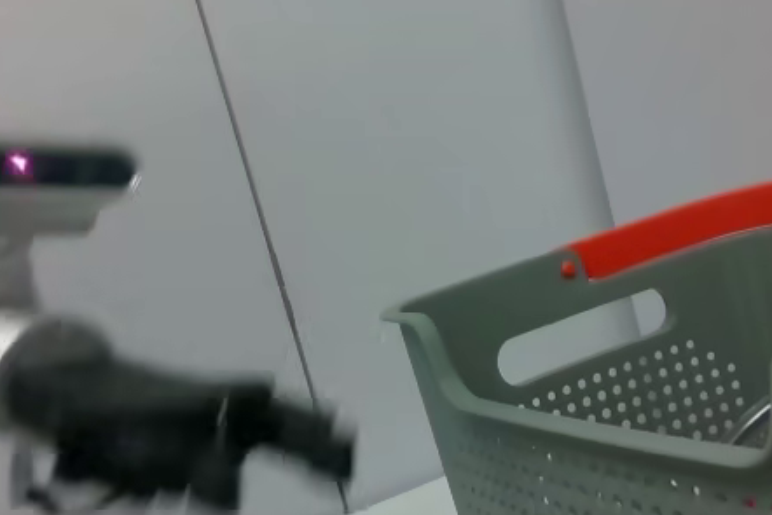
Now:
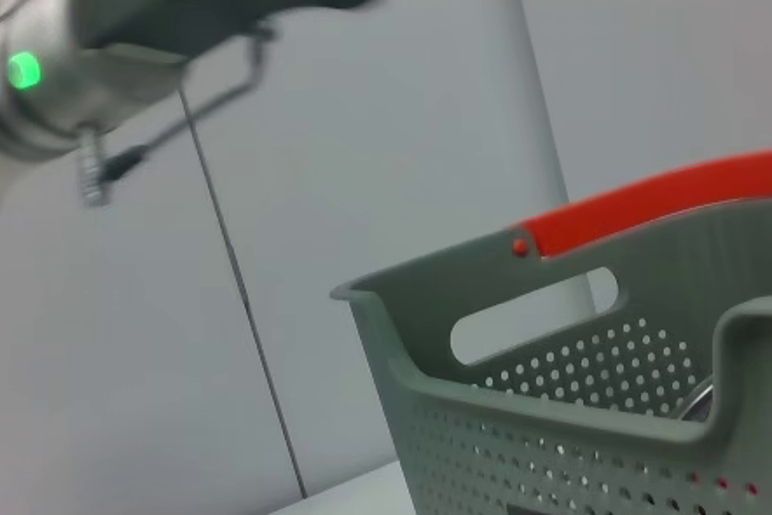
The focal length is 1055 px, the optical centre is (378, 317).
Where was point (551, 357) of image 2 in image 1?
[598, 378]
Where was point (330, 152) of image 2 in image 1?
[376, 173]
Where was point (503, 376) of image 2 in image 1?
[550, 396]
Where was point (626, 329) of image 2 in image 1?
[673, 350]
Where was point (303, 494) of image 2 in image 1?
[345, 511]
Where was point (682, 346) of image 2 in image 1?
[730, 368]
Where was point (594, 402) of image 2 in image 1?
[641, 423]
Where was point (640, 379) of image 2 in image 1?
[687, 401]
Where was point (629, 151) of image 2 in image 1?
[675, 172]
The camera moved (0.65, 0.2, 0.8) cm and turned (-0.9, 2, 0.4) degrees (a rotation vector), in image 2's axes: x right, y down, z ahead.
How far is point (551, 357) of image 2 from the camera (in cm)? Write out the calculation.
Same point in image 1: (598, 378)
Lens distortion: small
Without the rotation = (598, 378) rotated by (0.9, -2, -0.4) degrees = (560, 360)
Shift in x = 560 - 551 = 9 px, too small to triangulate
Depth ≈ 58.2 cm
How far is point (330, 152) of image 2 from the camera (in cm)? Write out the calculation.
Same point in image 1: (376, 173)
Lens distortion: small
Without the rotation = (376, 173) rotated by (0.9, -2, -0.4) degrees = (338, 156)
Shift in x = 338 - 330 = 8 px, too small to triangulate
Depth ≈ 86.2 cm
